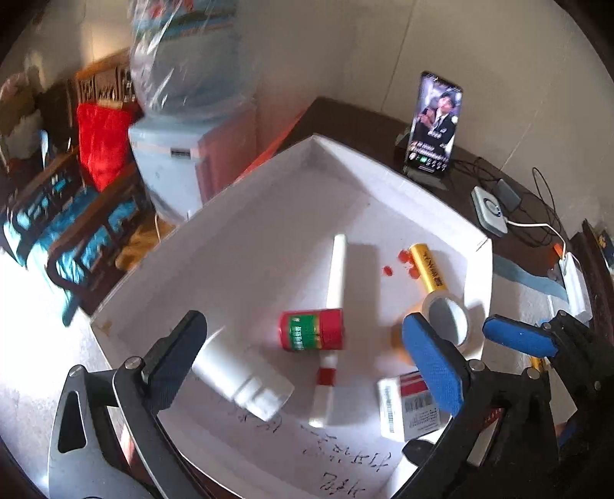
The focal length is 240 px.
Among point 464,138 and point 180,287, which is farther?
point 464,138

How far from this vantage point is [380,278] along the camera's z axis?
210 millimetres

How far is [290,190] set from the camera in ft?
0.85

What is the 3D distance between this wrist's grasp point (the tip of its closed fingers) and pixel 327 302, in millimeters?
56

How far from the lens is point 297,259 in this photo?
0.690ft

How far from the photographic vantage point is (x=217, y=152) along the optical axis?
1.524 feet

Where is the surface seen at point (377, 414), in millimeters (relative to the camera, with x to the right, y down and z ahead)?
(55, 123, 141)

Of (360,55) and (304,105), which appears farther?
(304,105)

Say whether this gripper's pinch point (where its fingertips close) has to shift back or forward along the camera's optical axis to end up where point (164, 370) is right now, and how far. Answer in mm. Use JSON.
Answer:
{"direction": "back", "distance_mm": 65}

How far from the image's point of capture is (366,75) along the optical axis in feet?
1.43

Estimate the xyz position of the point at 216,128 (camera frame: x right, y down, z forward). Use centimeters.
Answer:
(-18.2, -25.5, 42.2)

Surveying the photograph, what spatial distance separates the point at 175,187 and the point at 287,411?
0.55 meters

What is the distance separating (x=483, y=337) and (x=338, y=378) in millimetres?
126

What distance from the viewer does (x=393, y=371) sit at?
0.530ft

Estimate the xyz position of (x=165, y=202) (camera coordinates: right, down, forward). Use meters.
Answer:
(-0.391, -0.138, 0.576)

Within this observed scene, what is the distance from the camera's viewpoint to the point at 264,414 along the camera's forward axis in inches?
4.37

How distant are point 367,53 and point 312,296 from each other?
548mm

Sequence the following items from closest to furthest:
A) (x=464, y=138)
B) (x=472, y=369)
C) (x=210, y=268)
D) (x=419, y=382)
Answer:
(x=472, y=369) < (x=419, y=382) < (x=210, y=268) < (x=464, y=138)

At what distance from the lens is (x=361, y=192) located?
0.28 m

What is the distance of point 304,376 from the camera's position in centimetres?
15.4

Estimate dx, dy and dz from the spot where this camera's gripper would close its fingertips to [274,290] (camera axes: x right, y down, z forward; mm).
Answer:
(-24, -2, 59)

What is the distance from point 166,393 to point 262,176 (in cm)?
20.5

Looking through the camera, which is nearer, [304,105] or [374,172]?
[374,172]

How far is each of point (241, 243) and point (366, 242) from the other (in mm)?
123

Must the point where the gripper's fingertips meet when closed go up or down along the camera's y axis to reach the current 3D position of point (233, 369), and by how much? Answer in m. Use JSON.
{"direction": "down", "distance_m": 0.033}

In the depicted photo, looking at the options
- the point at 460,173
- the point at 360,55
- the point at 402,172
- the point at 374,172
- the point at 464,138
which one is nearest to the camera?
the point at 374,172

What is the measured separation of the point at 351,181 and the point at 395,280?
0.443ft
